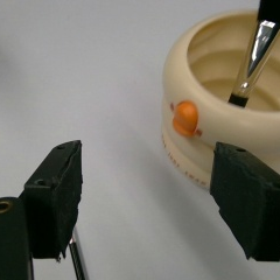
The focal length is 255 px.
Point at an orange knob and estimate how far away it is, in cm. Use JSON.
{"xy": [186, 118], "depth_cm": 13.9}
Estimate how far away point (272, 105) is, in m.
0.202
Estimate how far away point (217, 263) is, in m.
0.179
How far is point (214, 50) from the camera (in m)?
0.190
